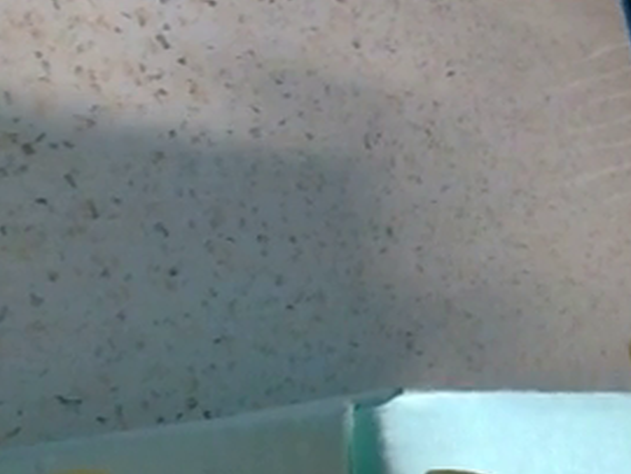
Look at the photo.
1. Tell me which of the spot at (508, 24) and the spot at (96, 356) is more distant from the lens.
the spot at (508, 24)
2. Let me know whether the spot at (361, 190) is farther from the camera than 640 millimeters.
nope
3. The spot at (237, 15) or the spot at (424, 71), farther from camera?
the spot at (424, 71)
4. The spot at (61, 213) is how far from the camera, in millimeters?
around 197 millimeters
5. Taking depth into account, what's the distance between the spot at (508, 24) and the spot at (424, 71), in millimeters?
around 110 millimeters
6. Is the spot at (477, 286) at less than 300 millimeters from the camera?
nope
